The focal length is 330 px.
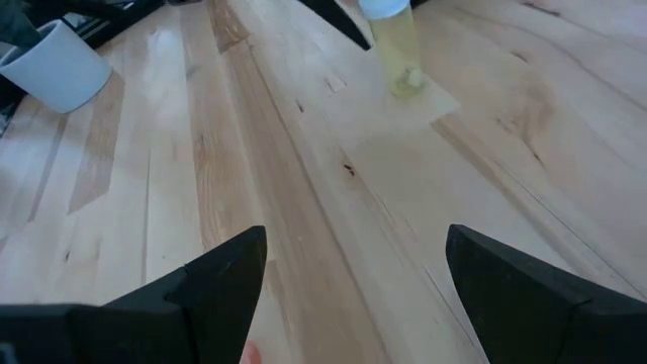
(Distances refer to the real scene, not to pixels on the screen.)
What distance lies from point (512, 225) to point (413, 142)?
68 millimetres

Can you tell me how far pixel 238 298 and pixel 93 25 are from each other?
655mm

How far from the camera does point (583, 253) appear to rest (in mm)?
123

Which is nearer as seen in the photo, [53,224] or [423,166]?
[423,166]

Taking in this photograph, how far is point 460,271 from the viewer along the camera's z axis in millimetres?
96

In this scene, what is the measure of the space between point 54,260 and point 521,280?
0.32 m

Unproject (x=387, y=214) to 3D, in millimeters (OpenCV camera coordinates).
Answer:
(32, 17, 166)

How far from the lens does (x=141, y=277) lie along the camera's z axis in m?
0.21

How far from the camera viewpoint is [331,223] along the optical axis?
0.18 metres

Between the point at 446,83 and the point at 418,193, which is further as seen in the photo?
the point at 446,83

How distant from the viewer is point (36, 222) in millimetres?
303

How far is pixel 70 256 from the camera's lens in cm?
25.3

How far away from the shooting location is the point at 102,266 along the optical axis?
230 mm

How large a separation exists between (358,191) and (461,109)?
0.07m

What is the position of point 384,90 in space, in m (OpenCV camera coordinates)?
(0.040, -0.060, 0.217)

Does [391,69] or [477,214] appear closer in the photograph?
[477,214]

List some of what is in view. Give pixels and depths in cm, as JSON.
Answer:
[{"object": "white pot", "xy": [56, 66], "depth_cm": 39.2}]

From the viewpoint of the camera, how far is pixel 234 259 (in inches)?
3.11
